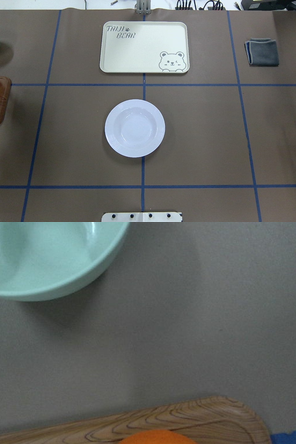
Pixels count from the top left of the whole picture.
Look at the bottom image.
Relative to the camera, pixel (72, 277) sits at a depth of 14.2 cm.
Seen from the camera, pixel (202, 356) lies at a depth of 19.1 cm.
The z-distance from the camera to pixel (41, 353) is 18.7 cm.
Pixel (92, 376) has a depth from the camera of 18.5 cm.
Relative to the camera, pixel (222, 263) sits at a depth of 20.8 cm.
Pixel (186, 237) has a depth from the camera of 21.2 cm.
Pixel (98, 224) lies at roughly 19.8 cm from the camera.
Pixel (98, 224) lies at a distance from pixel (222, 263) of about 9.7 cm.
